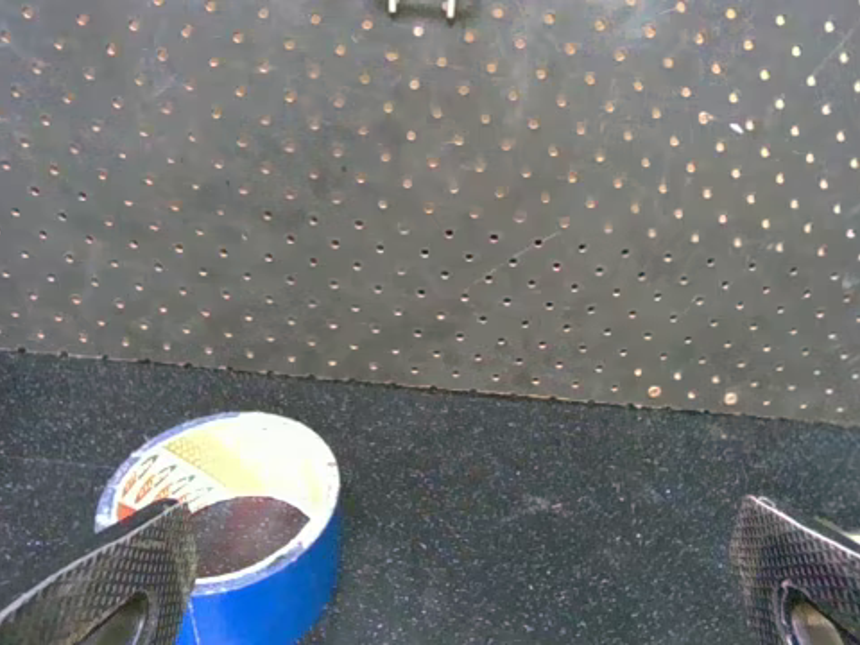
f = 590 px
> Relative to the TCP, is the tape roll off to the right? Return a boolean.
false
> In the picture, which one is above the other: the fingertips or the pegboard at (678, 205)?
the pegboard at (678, 205)
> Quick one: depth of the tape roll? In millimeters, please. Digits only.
275
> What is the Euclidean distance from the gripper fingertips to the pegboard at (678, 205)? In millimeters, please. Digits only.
276
